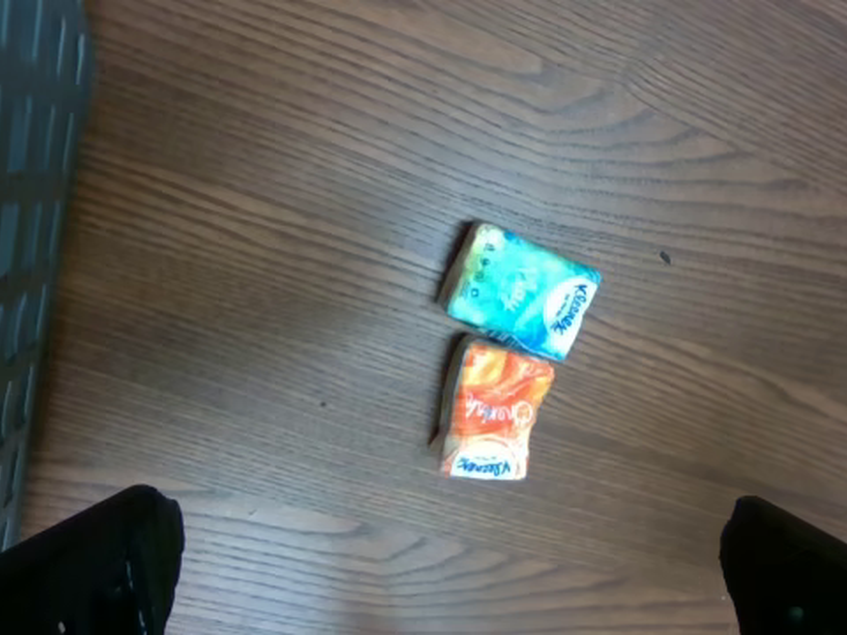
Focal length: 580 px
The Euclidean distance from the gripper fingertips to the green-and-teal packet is 0.22 metres.
